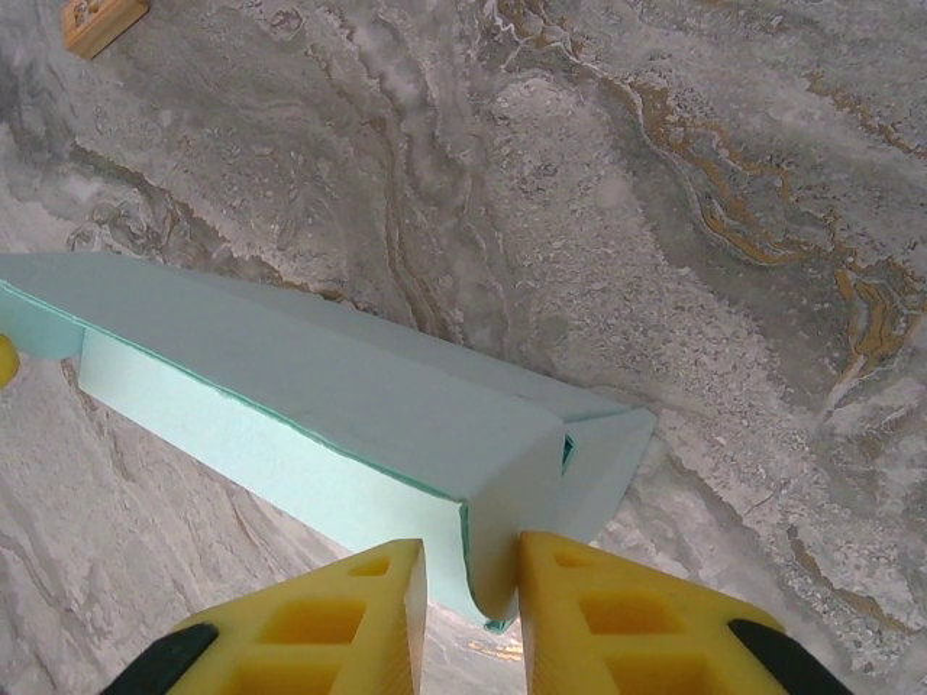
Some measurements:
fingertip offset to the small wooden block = Left by 222 millimetres, then up by 105 millimetres, then forward by 318 millimetres
